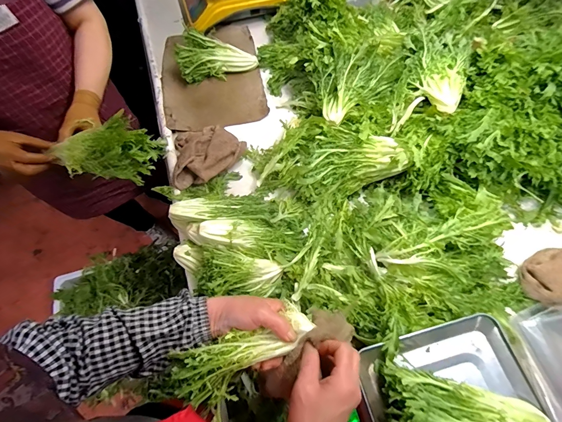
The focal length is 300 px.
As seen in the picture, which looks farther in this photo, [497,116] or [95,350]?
[497,116]

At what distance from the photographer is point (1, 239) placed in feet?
5.053

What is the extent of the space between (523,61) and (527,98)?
0.088 m

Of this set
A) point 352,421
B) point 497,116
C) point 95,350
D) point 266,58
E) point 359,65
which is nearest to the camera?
point 95,350

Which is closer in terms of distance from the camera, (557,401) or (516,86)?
(557,401)

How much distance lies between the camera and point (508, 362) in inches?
17.74

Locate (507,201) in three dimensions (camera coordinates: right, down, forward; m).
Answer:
(0.492, -0.021, 0.662)

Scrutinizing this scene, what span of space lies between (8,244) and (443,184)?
1951 mm

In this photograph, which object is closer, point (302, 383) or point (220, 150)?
point (302, 383)

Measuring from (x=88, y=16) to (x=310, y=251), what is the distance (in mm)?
707

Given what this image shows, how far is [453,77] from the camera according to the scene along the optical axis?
0.691 m

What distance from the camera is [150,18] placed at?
3.276 feet

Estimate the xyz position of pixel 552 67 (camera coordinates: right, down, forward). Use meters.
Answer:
(0.542, -0.286, 0.608)

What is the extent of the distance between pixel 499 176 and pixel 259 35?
818 millimetres

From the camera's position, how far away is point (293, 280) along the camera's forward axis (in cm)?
60.1

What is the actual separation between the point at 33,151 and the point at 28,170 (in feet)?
0.147

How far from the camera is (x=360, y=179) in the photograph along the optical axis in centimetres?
66.8

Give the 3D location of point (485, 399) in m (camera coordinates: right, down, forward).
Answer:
(0.272, 0.250, 0.404)

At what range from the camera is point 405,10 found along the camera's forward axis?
0.962m

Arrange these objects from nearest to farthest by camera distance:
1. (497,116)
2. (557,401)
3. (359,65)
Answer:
1. (557,401)
2. (497,116)
3. (359,65)

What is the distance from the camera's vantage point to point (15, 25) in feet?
1.905

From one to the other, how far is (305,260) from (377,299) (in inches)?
5.95

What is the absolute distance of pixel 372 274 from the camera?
55.9 cm
